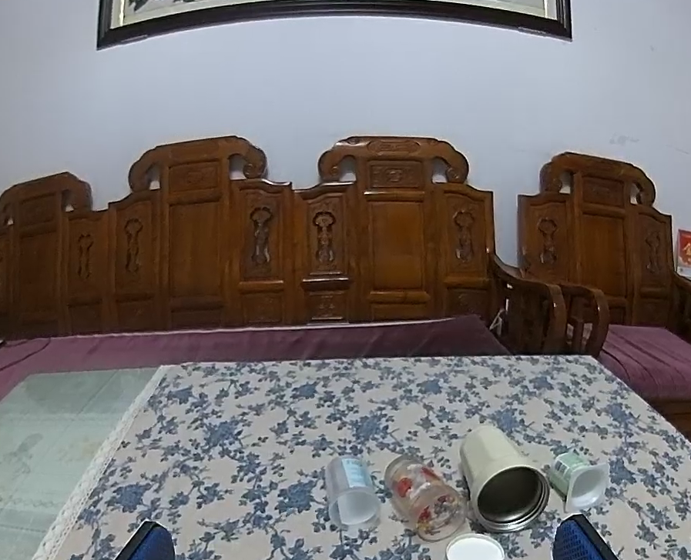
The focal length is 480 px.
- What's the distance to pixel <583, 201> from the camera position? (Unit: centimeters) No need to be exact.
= 164
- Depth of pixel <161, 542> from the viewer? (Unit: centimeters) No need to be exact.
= 10
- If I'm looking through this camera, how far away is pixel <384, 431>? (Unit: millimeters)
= 703
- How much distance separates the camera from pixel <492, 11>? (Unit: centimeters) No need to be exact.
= 155
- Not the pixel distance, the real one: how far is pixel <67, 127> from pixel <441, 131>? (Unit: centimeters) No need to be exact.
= 145
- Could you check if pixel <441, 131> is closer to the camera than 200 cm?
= yes
